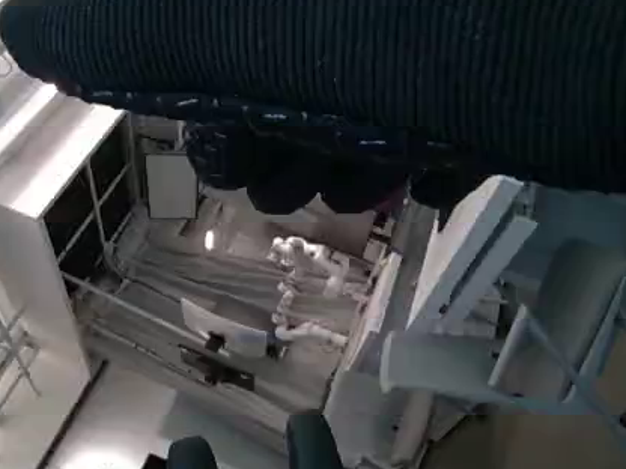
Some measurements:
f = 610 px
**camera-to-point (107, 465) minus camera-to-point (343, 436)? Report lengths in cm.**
113 cm

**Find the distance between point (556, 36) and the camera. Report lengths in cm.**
11 cm

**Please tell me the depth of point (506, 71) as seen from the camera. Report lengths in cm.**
12 cm

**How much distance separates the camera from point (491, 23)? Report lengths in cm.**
12 cm

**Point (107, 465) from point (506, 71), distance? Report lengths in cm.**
469 cm

